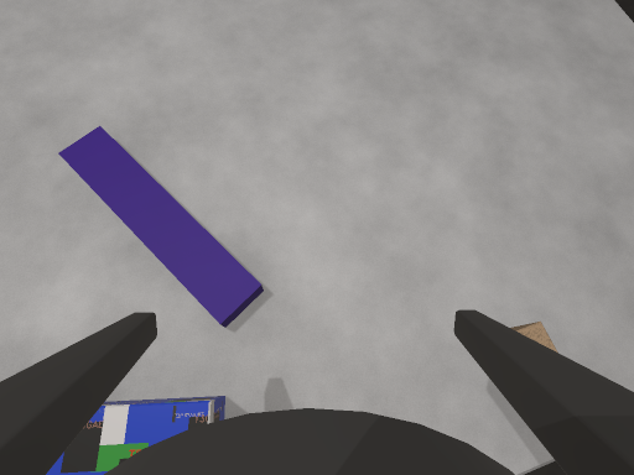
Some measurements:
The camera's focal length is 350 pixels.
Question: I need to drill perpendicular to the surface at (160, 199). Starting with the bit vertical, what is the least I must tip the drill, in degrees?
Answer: About 0 deg

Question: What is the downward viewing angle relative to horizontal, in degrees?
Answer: About 69 deg

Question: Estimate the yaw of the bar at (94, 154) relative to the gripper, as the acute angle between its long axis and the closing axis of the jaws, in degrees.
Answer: About 44 deg

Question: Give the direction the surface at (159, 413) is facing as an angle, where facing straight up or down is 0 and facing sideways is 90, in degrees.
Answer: About 0 deg

